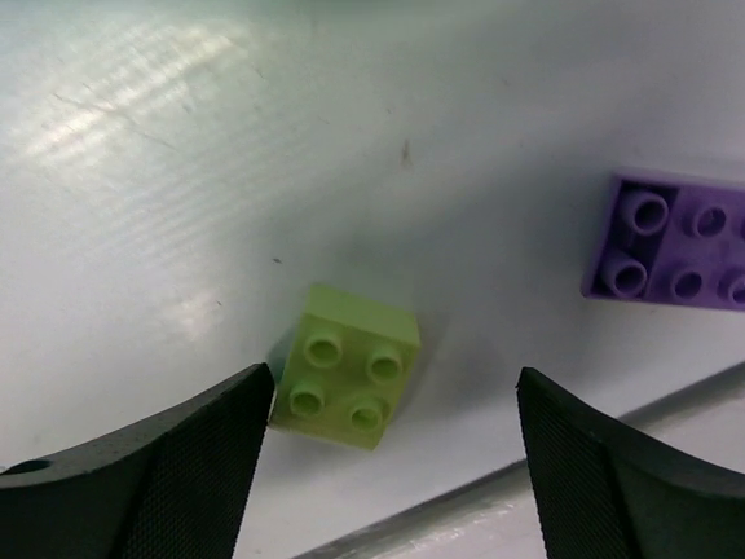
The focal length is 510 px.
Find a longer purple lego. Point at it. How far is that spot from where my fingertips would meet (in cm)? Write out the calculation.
Where the fingertips would meet: pixel (392, 374), depth ~ 14.9 cm
Longer purple lego: pixel (710, 242), depth ~ 12.5 cm
Ahead = object depth - fingertip depth = 12.5 - 14.9 = -2.4 cm
Right of the fingertips ~ 8.0 cm
Down from the fingertips ~ -3.5 cm
Straight-line distance = sqrt(ahead**2 + right**2 + down**2) = sqrt((-2.4)**2 + 8.0**2 + (-3.5)**2) = 9.1 cm
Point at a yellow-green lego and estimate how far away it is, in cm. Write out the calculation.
Position in the image: (349, 384)
Opposite edges: (323, 438), (370, 300)
Apparent span = sqrt((370 - 323)**2 + (438 - 300)**2) = 146 px
Physical span ~ 4.0 cm
Depth = focal length * physical span / apparent span = 510 * 4.0 / 146 = 14.0 cm
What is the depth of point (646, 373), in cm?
16.2
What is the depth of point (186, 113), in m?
0.120
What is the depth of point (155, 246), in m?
0.134
